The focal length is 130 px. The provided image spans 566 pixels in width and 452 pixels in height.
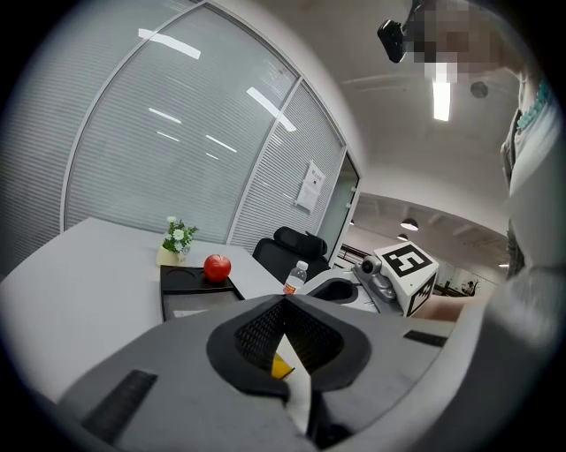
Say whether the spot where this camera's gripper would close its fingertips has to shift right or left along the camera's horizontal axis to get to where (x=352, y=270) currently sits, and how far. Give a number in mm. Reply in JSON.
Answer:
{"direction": "right", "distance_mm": 96}

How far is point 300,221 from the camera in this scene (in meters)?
1.445

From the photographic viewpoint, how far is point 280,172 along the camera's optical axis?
1.095m

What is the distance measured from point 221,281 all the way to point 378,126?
3.572 meters

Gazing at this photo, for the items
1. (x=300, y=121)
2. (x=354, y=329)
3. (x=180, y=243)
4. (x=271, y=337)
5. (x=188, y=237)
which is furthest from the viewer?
(x=300, y=121)

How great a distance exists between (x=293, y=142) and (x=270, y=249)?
3.116 feet

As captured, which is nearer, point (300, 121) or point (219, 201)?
point (219, 201)

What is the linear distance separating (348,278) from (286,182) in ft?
3.622

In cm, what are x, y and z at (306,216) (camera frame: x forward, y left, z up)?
(149.4, -24.4, 11.2)

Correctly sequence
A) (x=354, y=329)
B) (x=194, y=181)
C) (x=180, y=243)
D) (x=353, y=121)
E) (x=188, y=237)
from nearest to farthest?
(x=354, y=329) → (x=180, y=243) → (x=188, y=237) → (x=194, y=181) → (x=353, y=121)

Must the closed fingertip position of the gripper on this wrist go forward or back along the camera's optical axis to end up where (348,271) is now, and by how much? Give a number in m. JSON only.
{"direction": "forward", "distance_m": 0.081}

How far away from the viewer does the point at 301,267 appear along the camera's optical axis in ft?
1.569

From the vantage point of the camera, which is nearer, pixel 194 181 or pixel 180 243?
pixel 180 243

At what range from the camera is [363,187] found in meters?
2.268

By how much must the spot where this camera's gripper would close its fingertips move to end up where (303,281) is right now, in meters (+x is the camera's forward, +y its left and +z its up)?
(0.367, -0.063, -0.152)

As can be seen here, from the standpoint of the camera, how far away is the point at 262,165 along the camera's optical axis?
0.961 meters

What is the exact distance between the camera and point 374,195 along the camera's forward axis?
7.022 ft

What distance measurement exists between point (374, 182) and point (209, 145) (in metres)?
2.610

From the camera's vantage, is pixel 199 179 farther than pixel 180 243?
Yes

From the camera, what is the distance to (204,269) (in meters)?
0.340

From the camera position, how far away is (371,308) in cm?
12.7

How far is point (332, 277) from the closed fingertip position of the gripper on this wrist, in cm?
10.1

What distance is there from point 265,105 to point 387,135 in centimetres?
286.2

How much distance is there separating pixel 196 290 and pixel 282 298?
1.013ft

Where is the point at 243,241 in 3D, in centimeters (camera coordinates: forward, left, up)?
(104.0, 33.1, -12.0)

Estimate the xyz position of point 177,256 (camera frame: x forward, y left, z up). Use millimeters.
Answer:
(405, 393, -110)

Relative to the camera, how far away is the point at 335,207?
2412mm
